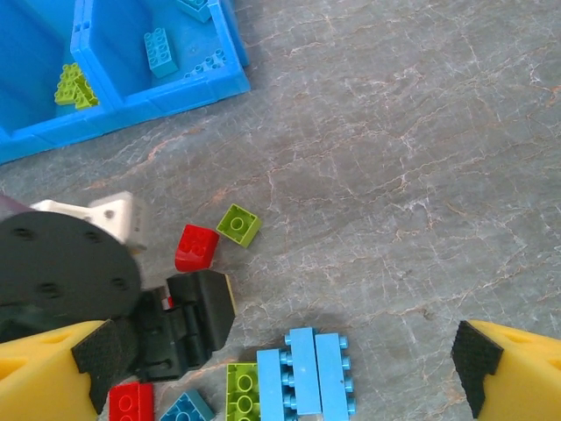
Moving straight along its axis, the tool tip reaches the level of the lime green lego located at column 240, row 225 after 24.0 centimeters.
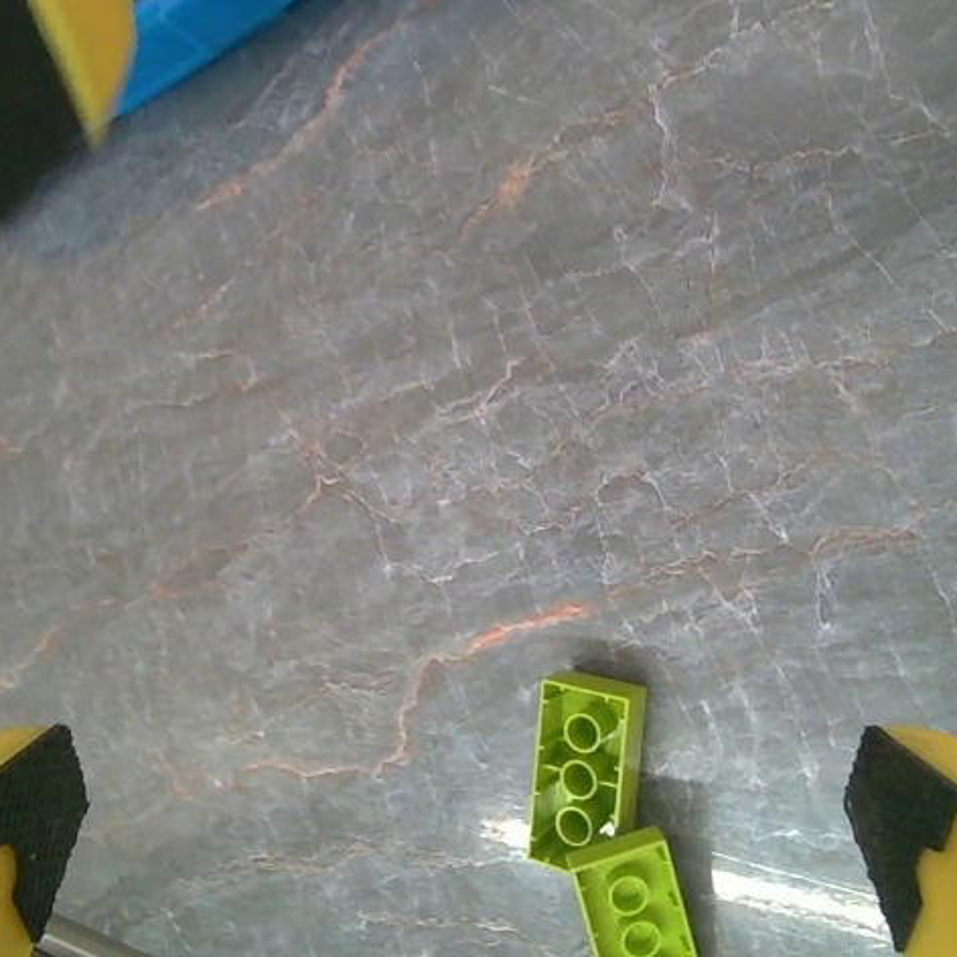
Moving straight along its axis, the tool tip reaches the level of the lime green brick located at column 589, row 714 after 13.5 centimeters.
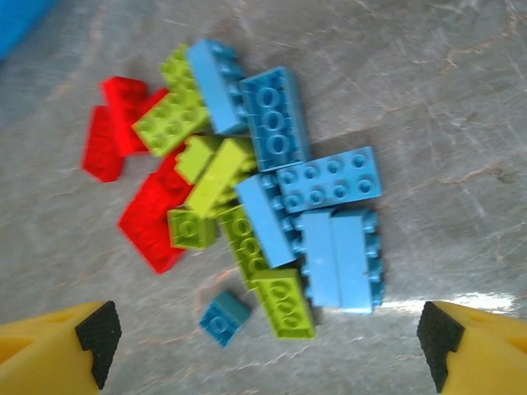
Moving straight along its axis, the tool tip reaches the level of the lime brick located at column 278, row 285 after 10.6 centimeters.
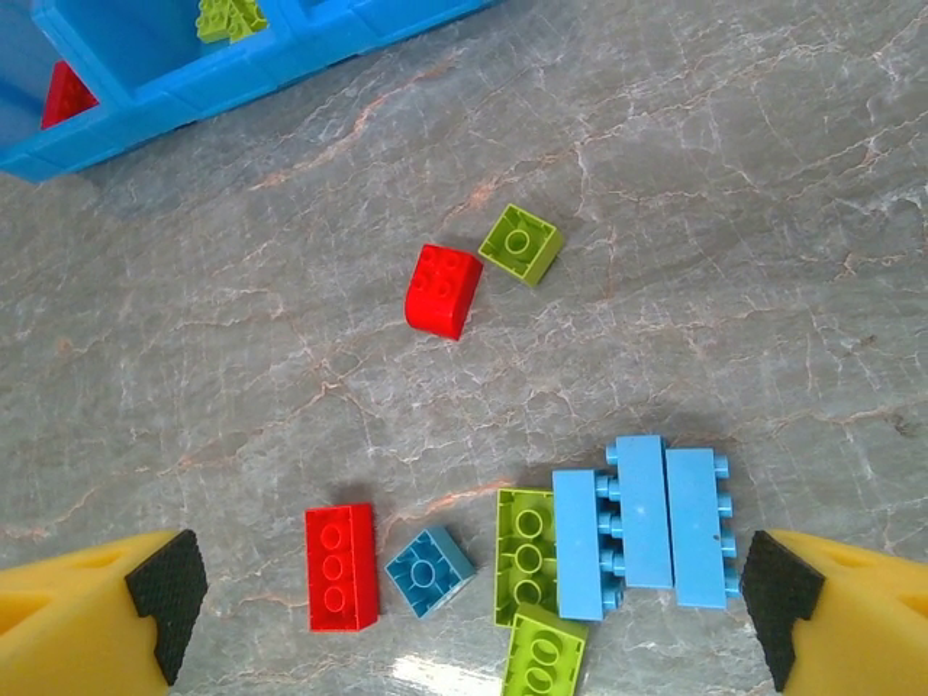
Moving straight along its axis, the tool tip reaches the level of the lime green lego located at column 524, row 242 after 23.5 centimeters.
